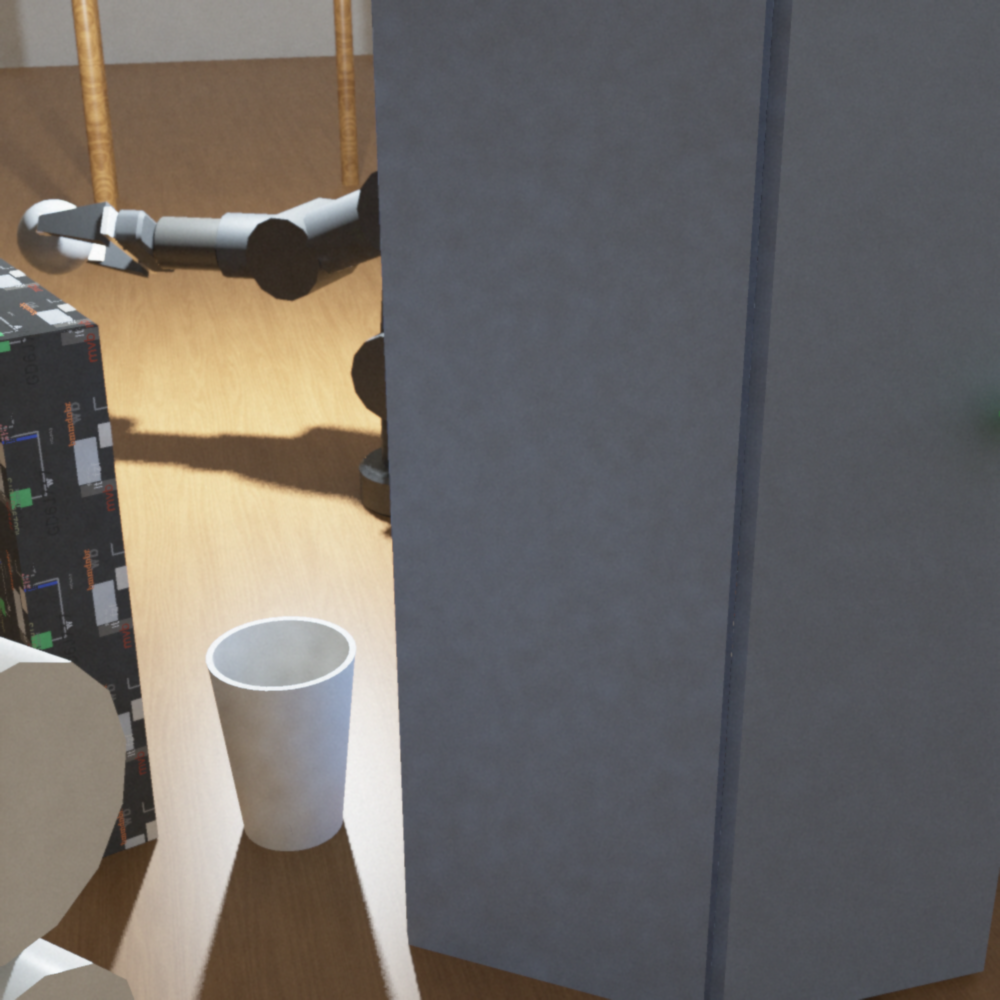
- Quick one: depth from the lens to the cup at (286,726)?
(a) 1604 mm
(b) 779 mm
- b
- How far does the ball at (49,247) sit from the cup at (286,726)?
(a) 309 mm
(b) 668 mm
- b
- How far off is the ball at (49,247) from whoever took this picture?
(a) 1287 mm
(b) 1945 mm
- a
